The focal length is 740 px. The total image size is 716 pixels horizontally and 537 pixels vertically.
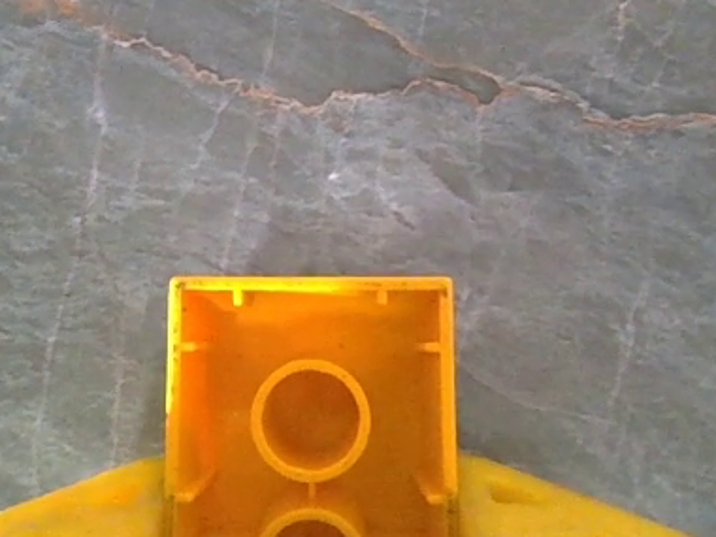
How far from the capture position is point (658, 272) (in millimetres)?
107

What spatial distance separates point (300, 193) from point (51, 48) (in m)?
0.045

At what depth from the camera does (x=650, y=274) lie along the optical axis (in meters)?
0.107

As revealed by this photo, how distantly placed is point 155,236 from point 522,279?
53 millimetres

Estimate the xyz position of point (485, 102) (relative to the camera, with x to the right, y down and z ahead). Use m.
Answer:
(0.019, -0.025, 0.109)

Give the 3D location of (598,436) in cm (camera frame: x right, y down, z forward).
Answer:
(3.3, 2.3, 10.5)

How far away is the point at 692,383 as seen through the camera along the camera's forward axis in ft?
0.346

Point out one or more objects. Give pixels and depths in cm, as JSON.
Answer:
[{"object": "grey veined bench", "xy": [309, 55], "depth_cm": 10.9}, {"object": "yellow-orange lego", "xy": [309, 471], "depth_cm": 8.2}]

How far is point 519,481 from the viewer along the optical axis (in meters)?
0.086

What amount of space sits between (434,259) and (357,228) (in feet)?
0.039

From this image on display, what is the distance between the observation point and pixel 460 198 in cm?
10.7

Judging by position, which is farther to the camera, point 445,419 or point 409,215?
point 409,215

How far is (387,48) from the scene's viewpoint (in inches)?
4.30

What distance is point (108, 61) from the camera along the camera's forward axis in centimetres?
10.8

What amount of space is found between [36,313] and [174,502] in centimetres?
4.0

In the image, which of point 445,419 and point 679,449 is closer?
point 445,419

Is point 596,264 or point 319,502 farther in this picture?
point 596,264

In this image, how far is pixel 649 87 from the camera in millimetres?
109
